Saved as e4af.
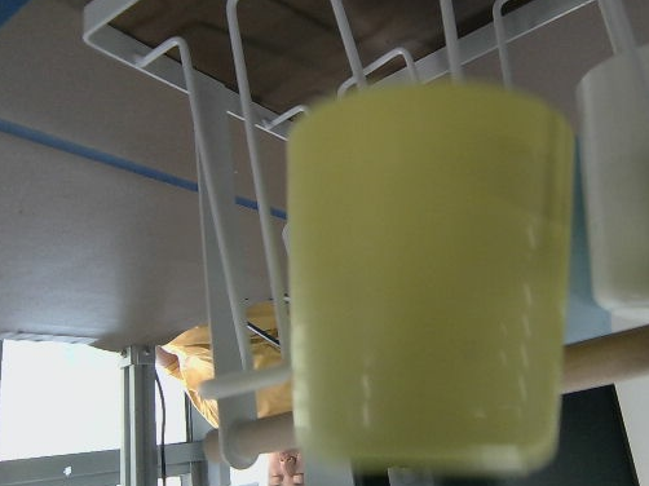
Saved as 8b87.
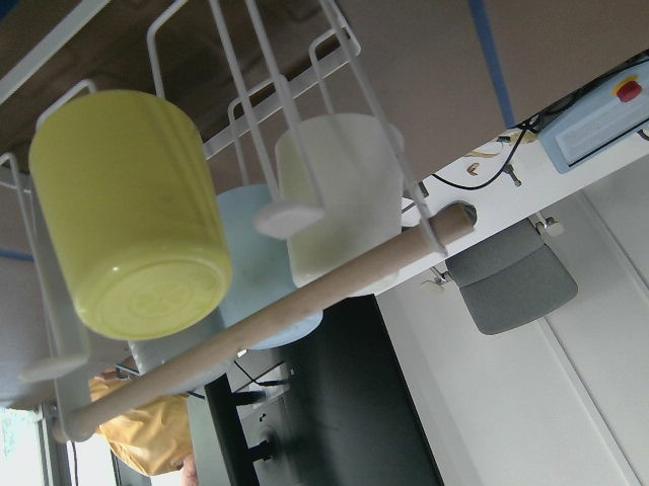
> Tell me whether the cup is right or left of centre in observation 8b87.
left
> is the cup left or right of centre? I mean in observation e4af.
right
